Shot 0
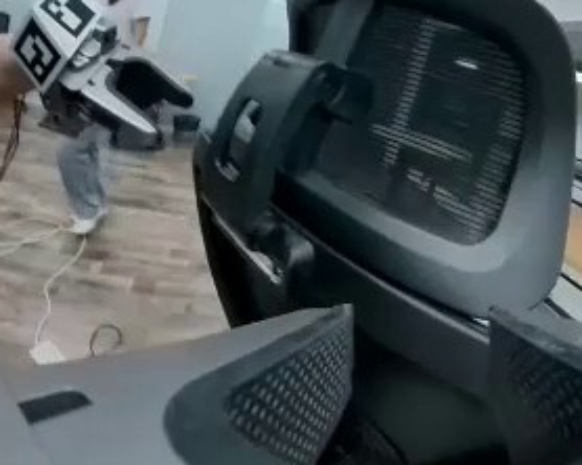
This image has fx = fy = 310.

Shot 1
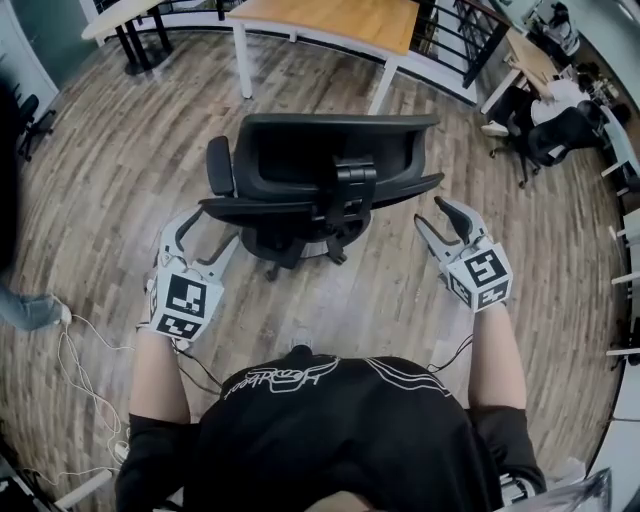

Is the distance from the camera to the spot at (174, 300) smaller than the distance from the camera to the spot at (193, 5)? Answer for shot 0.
yes
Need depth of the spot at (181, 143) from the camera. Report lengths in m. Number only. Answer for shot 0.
3.37
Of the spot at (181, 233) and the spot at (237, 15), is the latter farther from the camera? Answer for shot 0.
yes
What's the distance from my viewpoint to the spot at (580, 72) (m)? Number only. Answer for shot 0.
2.37
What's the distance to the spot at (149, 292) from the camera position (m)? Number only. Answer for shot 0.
1.55
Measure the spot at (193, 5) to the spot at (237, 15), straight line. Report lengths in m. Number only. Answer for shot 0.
0.50
